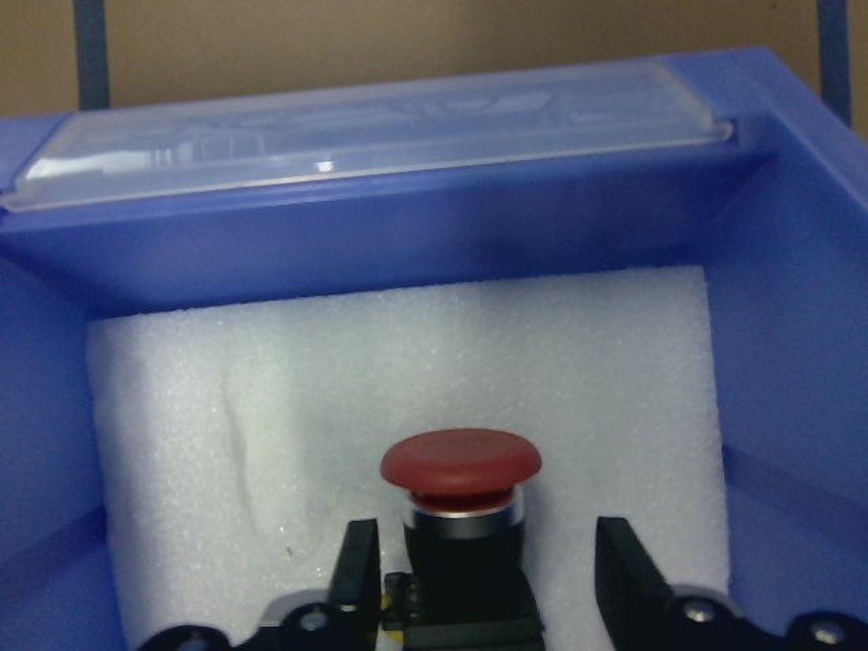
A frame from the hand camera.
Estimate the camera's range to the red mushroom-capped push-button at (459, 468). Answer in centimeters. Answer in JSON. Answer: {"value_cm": 13.8}
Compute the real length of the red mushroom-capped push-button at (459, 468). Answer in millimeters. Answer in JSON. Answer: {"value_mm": 37}
